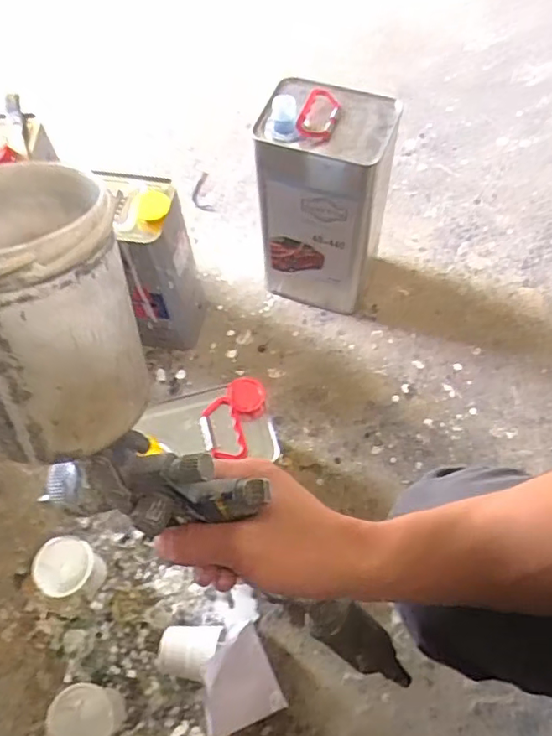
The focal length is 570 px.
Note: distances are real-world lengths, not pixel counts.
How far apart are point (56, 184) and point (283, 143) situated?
454 mm

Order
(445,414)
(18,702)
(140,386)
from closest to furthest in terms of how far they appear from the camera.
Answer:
(140,386) < (18,702) < (445,414)

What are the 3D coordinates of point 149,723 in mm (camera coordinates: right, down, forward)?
(-147, 415, 662)

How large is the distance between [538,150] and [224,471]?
1013mm

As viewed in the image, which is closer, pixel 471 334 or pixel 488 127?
pixel 471 334

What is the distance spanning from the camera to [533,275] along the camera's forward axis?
92.2 centimetres

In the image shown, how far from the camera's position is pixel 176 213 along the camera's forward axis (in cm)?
70.1

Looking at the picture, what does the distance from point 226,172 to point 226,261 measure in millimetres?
219

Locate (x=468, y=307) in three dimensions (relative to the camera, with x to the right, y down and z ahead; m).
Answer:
(0.308, -0.097, 0.907)

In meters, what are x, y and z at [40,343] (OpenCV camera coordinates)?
(-0.095, -0.010, 0.230)

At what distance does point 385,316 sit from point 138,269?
1.309 feet

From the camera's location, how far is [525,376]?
2.786ft

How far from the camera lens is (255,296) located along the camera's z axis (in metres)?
0.940

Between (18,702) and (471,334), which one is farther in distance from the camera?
(471,334)

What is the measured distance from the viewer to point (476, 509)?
34.1cm

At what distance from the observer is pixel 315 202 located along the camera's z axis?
0.718 metres

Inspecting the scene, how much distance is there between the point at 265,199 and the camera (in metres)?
0.758

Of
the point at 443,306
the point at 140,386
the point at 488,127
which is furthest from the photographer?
the point at 488,127

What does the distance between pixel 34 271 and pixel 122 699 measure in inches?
25.11

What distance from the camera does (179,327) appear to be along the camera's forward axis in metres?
0.871

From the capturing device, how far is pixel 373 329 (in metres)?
0.900

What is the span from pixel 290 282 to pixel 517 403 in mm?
381

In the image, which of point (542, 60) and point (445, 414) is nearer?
point (445, 414)
